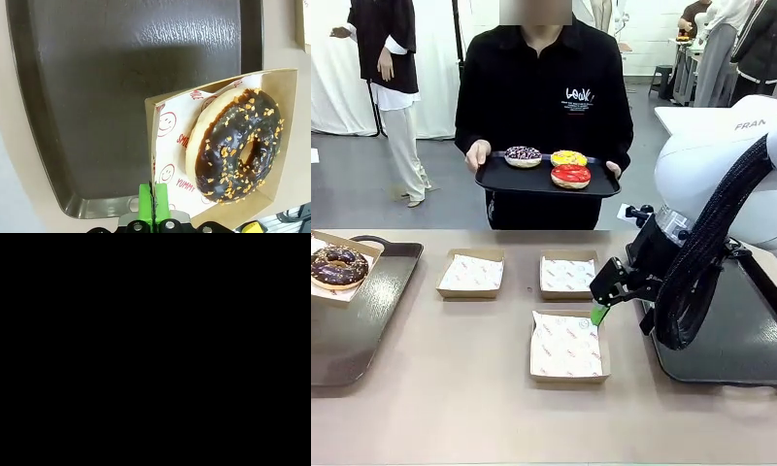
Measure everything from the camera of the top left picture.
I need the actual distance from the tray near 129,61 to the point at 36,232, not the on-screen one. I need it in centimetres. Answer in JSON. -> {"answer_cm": 34.9}
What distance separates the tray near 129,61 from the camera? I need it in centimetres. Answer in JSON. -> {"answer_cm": 27.2}
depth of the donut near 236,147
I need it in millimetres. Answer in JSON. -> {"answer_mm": 154}
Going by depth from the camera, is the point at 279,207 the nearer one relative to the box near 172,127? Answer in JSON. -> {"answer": false}
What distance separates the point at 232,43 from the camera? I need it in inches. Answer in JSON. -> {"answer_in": 10.8}
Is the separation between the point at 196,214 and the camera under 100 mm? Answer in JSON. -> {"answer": false}
